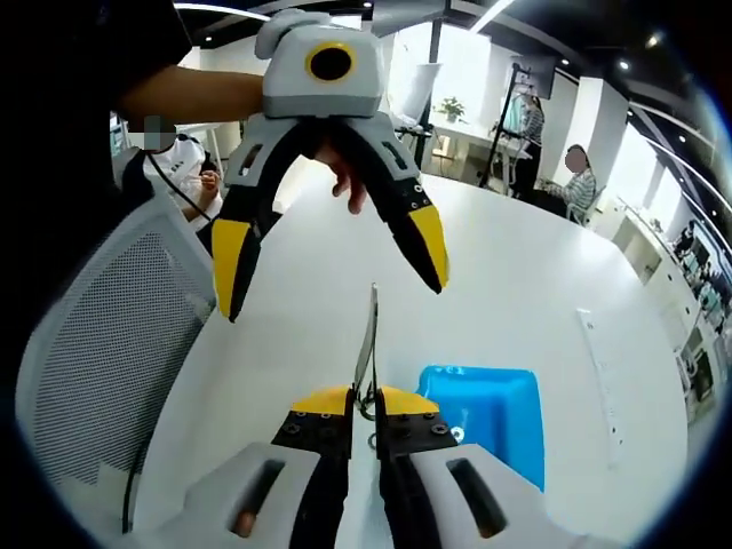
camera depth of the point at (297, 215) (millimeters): 429
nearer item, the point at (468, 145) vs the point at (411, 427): point at (411, 427)
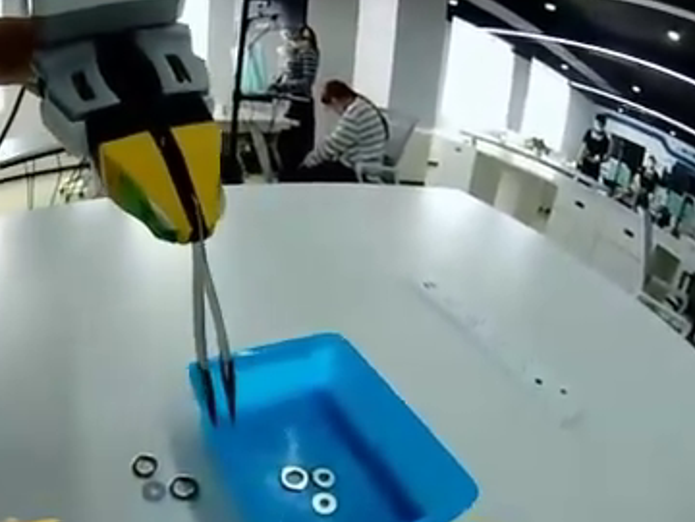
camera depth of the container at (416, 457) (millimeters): 237
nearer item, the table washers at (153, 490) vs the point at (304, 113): table washers at (153, 490)
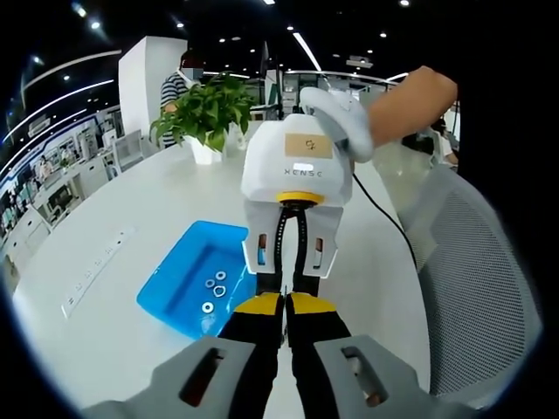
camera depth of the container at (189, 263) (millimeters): 252
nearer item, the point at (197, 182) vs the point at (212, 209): point at (212, 209)
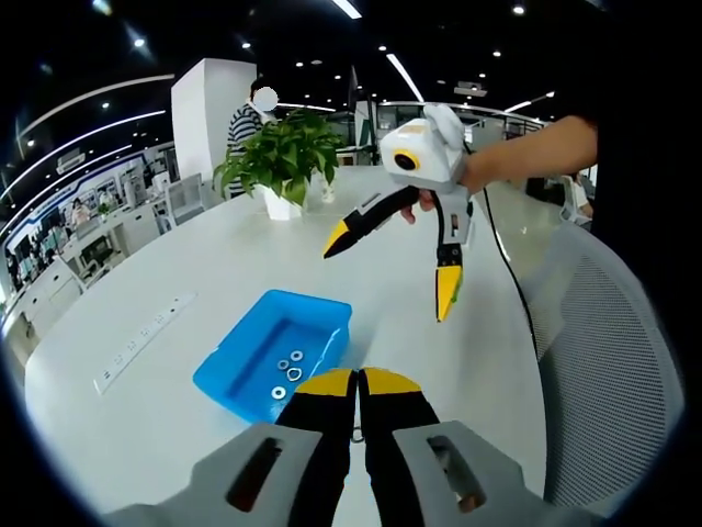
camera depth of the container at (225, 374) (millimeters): 212
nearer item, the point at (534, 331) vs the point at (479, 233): point at (534, 331)
